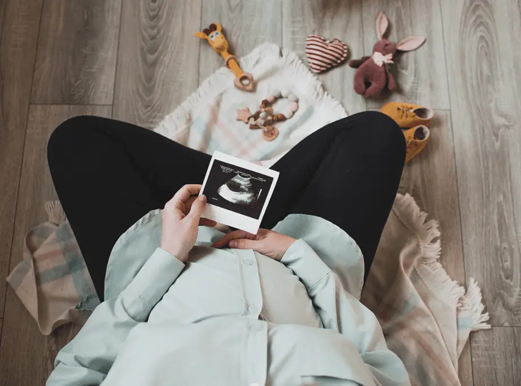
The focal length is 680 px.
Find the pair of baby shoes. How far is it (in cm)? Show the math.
Pixel: (412, 124)
Endpoints: (400, 102), (423, 149)
Apparent size = sqrt((423 - 400)^2 + (149 - 102)^2) = 52 px
True size ≈ 10.3 cm
Distance = focal length * true size / apparent size = 680 * 10.3 / 52 = 134.7 cm
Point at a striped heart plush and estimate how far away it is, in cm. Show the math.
Pixel: (324, 53)
Endpoints: (306, 52), (346, 53)
Apparent size = sqrt((346 - 306)^2 + (53 - 52)^2) = 40 px
True size ≈ 8.3 cm
Distance = focal length * true size / apparent size = 680 * 8.3 / 40 = 141.1 cm
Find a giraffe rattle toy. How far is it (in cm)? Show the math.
Pixel: (227, 57)
Endpoints: (208, 27), (251, 90)
Apparent size = sqrt((251 - 208)^2 + (90 - 27)^2) = 76 px
True size ≈ 15.6 cm
Distance = focal length * true size / apparent size = 680 * 15.6 / 76 = 139.6 cm
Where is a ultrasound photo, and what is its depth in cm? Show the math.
Pixel: (237, 189)
Endpoints: (208, 178), (265, 199)
Apparent size = sqrt((265 - 208)^2 + (199 - 178)^2) = 61 px
True size ≈ 9.9 cm
Distance = focal length * true size / apparent size = 680 * 9.9 / 61 = 110.4 cm
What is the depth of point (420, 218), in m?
1.321
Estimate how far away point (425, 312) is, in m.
1.242
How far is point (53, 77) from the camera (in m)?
1.403
